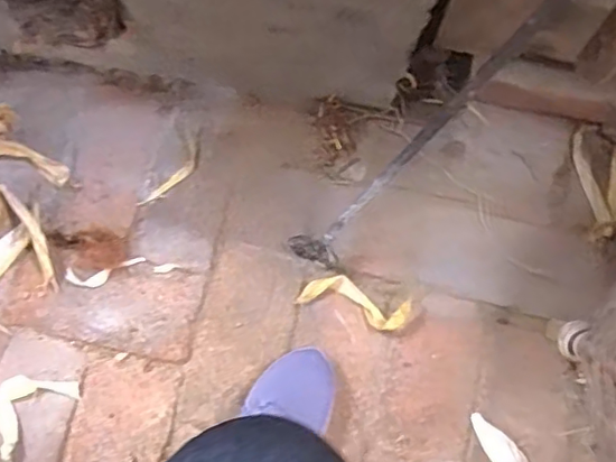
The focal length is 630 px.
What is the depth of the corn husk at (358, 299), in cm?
78.2
